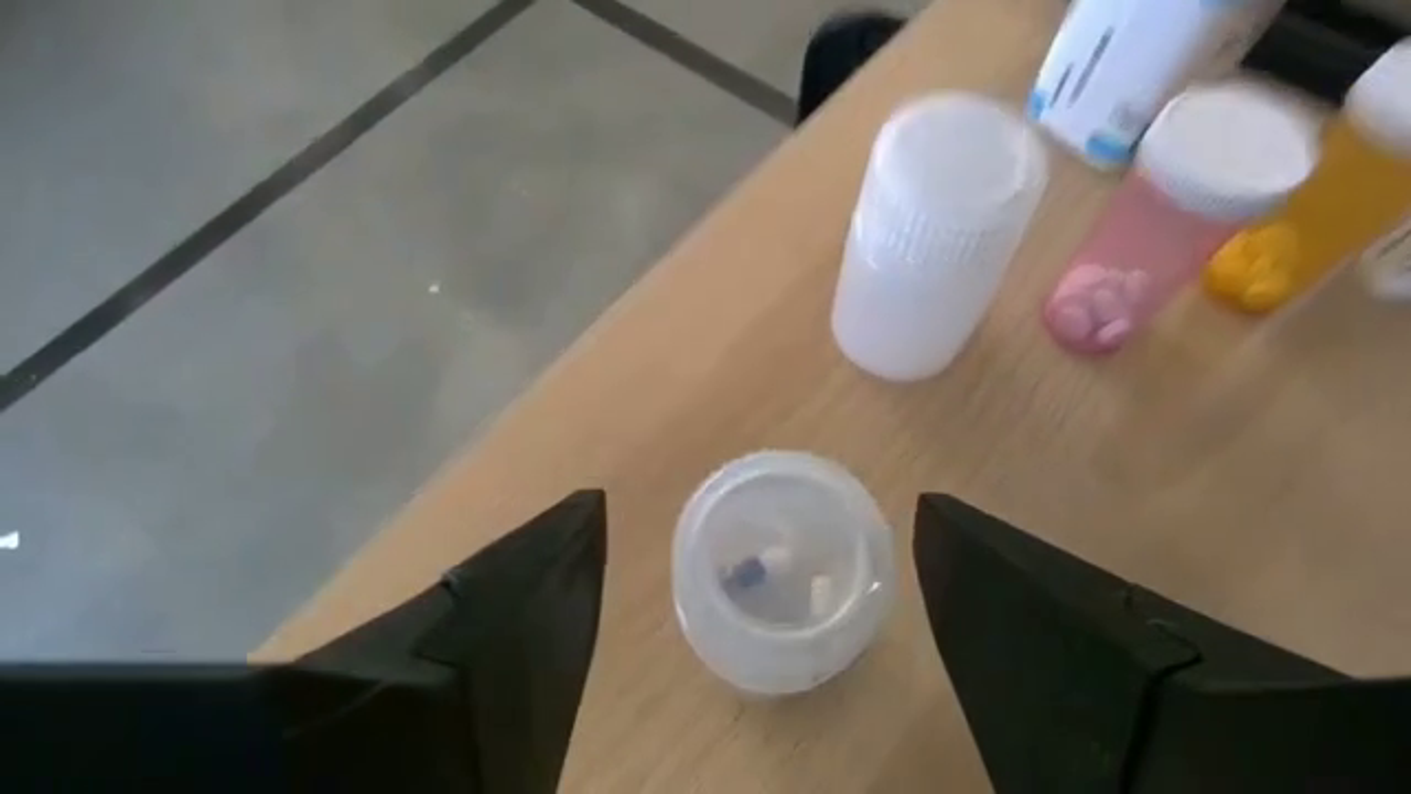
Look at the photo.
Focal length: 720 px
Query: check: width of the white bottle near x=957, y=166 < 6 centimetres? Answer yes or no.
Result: Yes
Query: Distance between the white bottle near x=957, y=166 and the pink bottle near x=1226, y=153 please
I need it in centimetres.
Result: ~4.9 centimetres
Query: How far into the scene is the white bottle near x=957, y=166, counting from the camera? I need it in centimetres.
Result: ~13.0 centimetres
